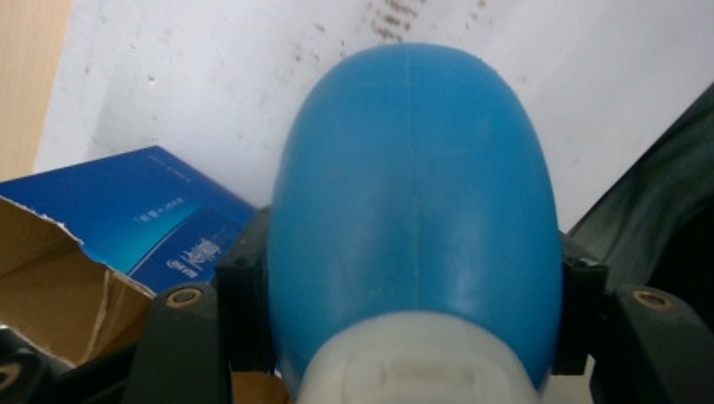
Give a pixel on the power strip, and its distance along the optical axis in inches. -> Not in frame
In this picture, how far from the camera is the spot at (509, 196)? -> 2.8 inches
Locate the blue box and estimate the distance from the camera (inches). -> (160, 228), 11.0 inches
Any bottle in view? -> Yep
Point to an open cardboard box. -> (51, 278)
